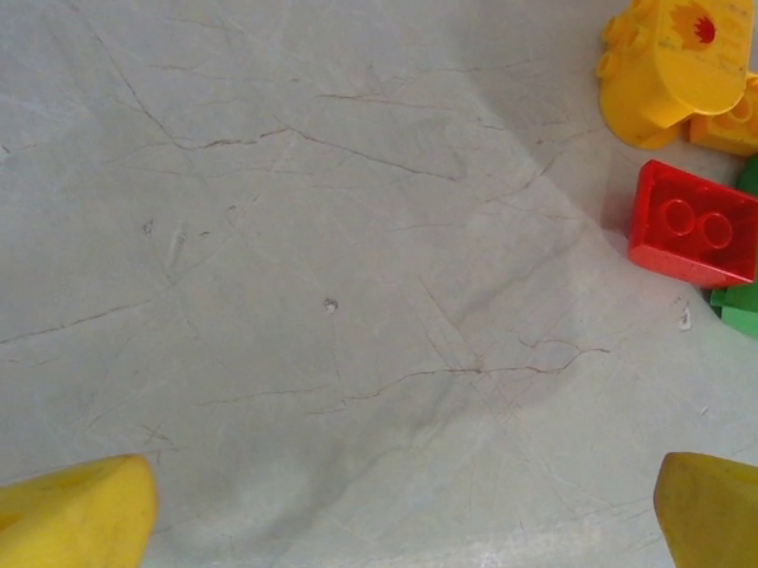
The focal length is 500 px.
Query: With the camera turning leftward, would whatever is at the centre of the current view leave the shot earlier or later than the red lego located at (694, 227)?
[a] earlier [b] later
Result: [b] later
Query: After a horizontal flip of this frame, like a selfie preview, where would the red lego located at (694, 227) appear: left or right?
[a] left [b] right
Result: [a] left
